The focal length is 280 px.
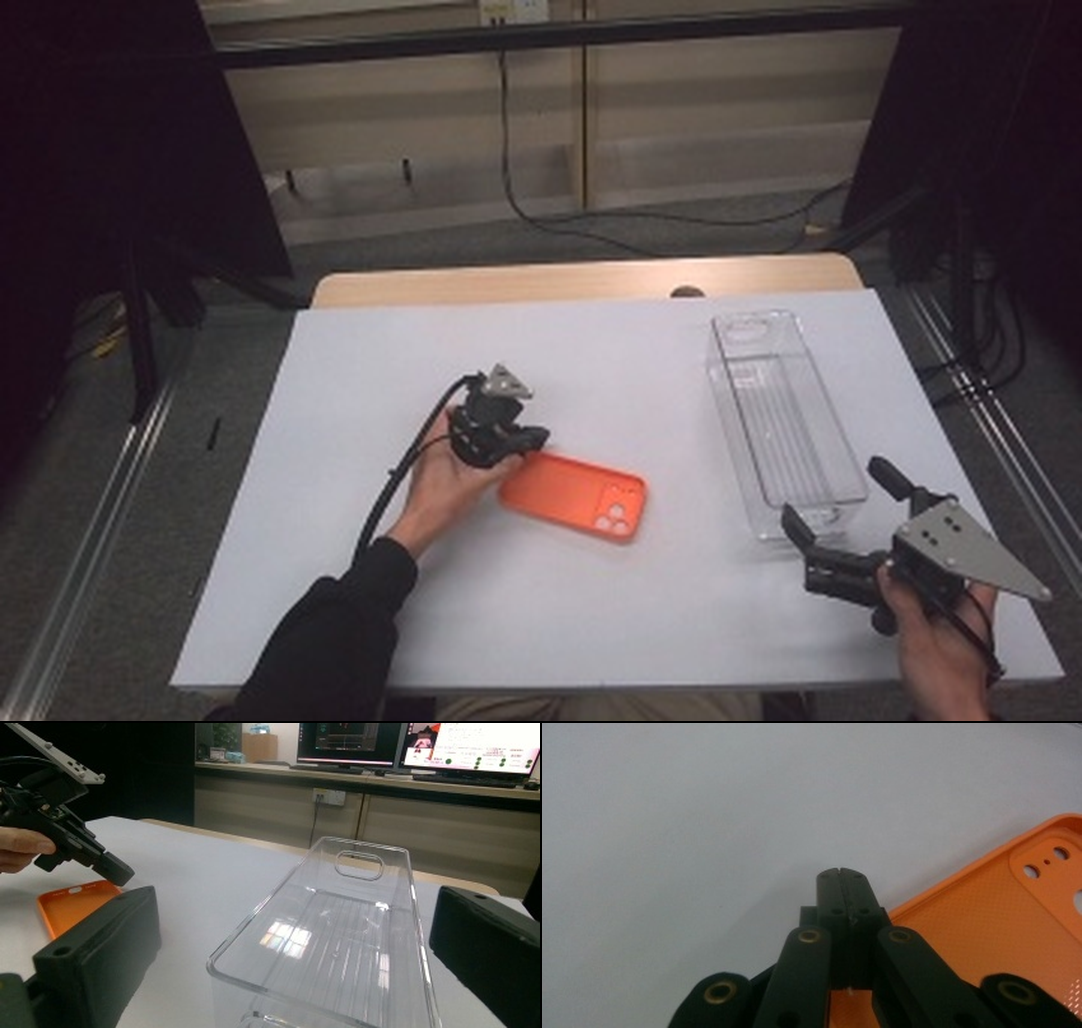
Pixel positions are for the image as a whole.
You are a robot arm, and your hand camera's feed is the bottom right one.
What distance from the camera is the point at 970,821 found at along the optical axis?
0.463 feet

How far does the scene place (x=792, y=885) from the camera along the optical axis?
11.9cm

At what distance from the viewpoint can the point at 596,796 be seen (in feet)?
0.45

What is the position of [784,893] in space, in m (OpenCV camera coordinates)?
(-0.011, 0.008, 0.117)

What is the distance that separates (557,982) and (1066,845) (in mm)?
217

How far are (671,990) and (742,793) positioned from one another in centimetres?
9.5

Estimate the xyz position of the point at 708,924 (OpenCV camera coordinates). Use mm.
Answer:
(-41, 20, 110)

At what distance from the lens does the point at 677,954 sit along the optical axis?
10.4 centimetres

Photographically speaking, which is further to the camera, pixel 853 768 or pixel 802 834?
pixel 853 768

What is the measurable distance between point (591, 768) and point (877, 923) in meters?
0.17

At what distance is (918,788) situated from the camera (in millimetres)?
150

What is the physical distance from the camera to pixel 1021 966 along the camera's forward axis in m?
0.10

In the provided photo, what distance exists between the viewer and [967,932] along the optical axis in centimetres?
10.5

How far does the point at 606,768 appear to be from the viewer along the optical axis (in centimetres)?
14.5

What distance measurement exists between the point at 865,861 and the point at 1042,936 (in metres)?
0.07

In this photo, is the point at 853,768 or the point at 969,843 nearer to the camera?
the point at 969,843

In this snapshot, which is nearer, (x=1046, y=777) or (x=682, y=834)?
(x=682, y=834)

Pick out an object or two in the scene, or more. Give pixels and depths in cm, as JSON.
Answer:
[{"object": "case", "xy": [989, 914], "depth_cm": 10.9}]
